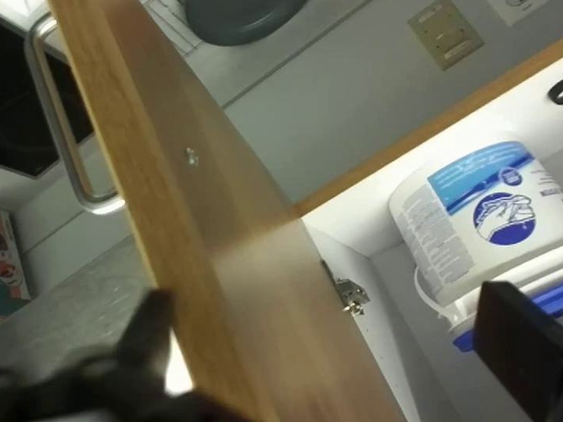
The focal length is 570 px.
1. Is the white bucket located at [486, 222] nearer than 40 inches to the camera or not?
Yes.
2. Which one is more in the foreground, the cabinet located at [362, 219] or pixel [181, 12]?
The cabinet located at [362, 219], I think.
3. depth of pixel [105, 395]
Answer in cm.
About 10.2 centimetres from the camera.
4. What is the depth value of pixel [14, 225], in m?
The depth is 1.239 metres.
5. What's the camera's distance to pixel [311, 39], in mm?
Estimated at 1040 millimetres.
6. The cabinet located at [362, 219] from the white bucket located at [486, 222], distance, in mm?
Roughly 156 millimetres.
